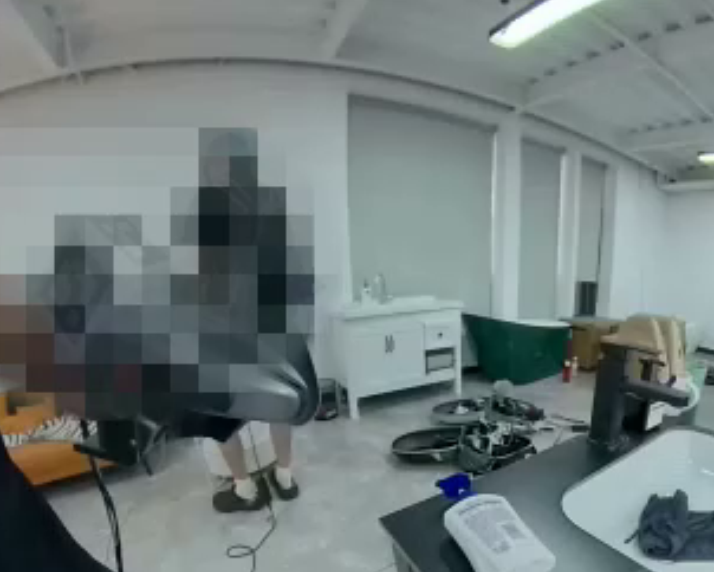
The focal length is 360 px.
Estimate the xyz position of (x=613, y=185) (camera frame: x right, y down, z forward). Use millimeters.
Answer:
(3091, -1522, 3932)

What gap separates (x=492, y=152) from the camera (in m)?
3.639

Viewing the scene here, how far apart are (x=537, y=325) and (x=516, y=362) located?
1.480 ft

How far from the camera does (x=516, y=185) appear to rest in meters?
3.573

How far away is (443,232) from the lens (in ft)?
11.293

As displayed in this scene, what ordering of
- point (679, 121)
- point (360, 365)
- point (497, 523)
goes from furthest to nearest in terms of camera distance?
1. point (679, 121)
2. point (360, 365)
3. point (497, 523)

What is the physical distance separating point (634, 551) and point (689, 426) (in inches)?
12.07

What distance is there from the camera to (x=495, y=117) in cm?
352.2

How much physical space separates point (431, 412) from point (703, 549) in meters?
2.254

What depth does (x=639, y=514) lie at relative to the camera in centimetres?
38.6

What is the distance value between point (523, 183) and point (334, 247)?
2198 millimetres

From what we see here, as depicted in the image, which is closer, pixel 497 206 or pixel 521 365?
pixel 521 365

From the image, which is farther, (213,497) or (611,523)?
(213,497)

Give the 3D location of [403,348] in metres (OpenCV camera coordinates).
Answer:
(0.334, 0.463, 2.706)

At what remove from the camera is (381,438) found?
218.0 centimetres

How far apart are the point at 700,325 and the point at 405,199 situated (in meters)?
4.474

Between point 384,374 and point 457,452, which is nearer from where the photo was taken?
point 457,452

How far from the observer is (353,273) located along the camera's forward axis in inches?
124.37

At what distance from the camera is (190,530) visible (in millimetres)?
1457

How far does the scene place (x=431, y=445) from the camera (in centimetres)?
187.4

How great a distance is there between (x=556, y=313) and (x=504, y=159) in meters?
1.858

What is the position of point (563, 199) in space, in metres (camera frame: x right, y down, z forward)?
(2.297, -1.151, 3.841)

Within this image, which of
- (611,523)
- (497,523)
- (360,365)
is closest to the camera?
(497,523)
